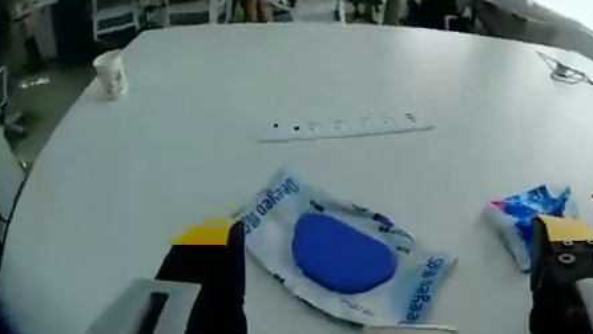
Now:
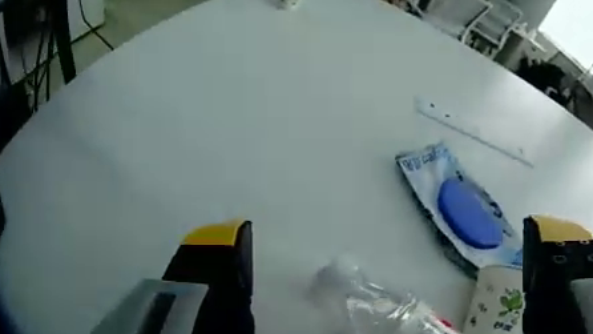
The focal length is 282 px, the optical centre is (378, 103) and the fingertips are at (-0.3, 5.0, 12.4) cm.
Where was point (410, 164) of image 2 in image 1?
[244, 224]
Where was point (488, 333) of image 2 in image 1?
out of view
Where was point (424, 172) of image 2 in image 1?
[267, 225]
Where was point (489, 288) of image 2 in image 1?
out of view
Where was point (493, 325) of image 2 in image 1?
out of view
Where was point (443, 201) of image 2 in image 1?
[300, 251]
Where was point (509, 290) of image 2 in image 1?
out of view
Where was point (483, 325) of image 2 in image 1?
out of view
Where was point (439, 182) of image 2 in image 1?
[291, 227]
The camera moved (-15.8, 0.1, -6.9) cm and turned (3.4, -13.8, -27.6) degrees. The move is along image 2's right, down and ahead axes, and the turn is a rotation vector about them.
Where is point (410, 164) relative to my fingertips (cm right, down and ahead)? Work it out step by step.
Same point in image 1: (244, 224)
Lens distortion: too large to triangulate
Depth ≈ 33.4 cm
Right of the camera = (x − centre x) × depth / focal length = (410 − 378) × 33.4 / 282 = 3.8 cm
Down from the camera = (y − centre y) × depth / focal length = (164 − 103) × 33.4 / 282 = 7.2 cm
From the fingertips = (right, down, depth) − fingertips = (3.8, 7.2, 33.4) − (-0.3, 5.0, 12.4) = (4.1, 2.2, 21.0) cm
Between the fingers? no
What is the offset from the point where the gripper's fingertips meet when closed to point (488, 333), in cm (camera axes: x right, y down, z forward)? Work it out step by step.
Same point in image 1: out of view, so can't triangulate
Depth ≈ 16.4 cm
Right of the camera ≈ 9.2 cm
Down from the camera ≈ 19.3 cm
From the fingertips = (right, down, depth) − fingertips = (9.2, 19.3, 16.4) − (-0.3, 5.0, 12.4) = (9.5, 14.3, 4.0) cm
Between the fingers? no
